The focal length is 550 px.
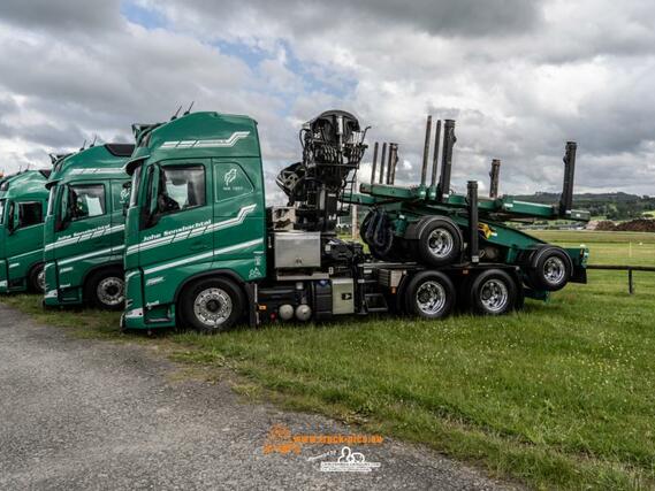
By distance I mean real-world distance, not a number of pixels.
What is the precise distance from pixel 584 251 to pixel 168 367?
29.0ft

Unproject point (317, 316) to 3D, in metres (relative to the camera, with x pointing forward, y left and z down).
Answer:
(9.71, 0.18, 1.25)

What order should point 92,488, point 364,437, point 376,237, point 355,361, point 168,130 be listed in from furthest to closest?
point 376,237, point 168,130, point 355,361, point 364,437, point 92,488

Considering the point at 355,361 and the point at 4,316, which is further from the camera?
the point at 4,316

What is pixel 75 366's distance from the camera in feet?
24.3

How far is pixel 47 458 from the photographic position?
439 centimetres

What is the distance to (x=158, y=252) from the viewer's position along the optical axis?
8881 millimetres

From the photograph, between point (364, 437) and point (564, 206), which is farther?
point (564, 206)

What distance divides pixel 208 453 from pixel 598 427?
10.9ft

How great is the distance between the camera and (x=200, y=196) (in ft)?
29.7

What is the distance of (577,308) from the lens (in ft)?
39.7

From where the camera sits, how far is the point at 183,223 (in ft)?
29.4

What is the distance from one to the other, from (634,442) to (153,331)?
292 inches

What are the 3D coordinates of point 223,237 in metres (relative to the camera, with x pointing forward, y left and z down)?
(9.14, 1.71, -0.13)

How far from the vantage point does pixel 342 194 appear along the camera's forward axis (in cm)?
1057

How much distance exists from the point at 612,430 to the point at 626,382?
1.70 m

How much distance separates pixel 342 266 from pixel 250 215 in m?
2.03

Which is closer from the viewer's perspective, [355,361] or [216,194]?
[355,361]

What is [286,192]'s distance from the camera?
35.9ft

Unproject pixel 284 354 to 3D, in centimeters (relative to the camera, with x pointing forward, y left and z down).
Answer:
(730, 56, 144)

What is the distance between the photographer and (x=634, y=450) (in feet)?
14.2

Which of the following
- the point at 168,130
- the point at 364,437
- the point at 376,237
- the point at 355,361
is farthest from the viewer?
the point at 376,237

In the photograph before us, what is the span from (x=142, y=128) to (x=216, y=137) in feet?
6.59
